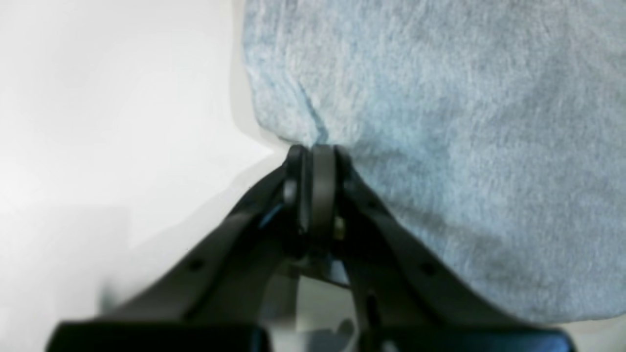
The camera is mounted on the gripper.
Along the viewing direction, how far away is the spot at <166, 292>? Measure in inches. About 2.1 in.
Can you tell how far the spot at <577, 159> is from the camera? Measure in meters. About 0.141 m.
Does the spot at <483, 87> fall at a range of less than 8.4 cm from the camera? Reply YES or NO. NO.
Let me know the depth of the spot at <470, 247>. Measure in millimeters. About 135 mm.
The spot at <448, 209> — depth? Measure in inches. About 5.2 in.
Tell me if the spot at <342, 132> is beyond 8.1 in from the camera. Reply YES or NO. NO.
